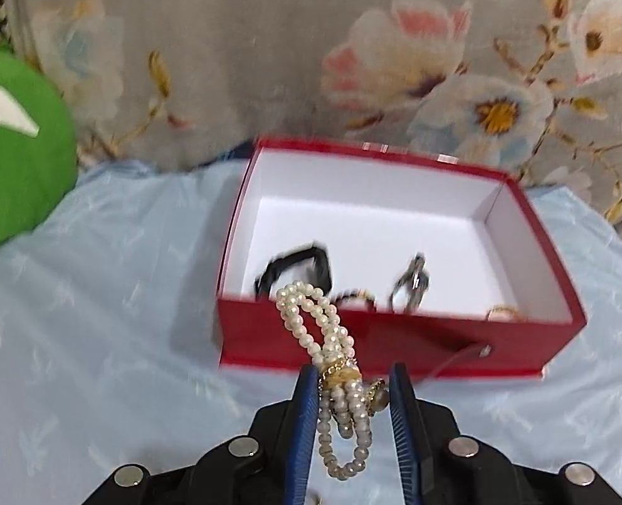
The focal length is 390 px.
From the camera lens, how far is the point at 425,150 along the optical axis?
1.818 feet

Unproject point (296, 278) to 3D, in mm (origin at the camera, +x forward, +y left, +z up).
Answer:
(400, 15, -27)

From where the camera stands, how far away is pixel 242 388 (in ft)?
0.996

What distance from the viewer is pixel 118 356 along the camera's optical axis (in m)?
0.309

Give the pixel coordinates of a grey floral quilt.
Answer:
[353,4]

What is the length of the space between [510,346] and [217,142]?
459 mm

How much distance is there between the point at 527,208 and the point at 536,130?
194mm

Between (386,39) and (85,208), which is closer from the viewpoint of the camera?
(386,39)

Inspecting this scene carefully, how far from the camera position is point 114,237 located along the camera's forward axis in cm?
42.3

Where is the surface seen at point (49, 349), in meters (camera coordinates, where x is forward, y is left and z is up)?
(0.298, 0.252, -0.087)

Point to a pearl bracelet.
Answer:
(333,368)

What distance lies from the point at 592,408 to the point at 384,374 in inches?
9.40

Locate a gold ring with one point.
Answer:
(502,311)

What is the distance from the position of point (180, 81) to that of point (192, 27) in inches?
3.05

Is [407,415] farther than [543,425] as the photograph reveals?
No

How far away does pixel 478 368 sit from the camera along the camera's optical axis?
33.1 cm

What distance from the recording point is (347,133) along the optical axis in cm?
53.2

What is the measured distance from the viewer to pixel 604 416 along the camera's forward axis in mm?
295

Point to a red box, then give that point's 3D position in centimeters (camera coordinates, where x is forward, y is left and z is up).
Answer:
(385, 345), at (29.7, -5.9, -7.4)

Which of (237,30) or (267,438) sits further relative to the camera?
(237,30)

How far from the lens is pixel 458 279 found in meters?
0.423
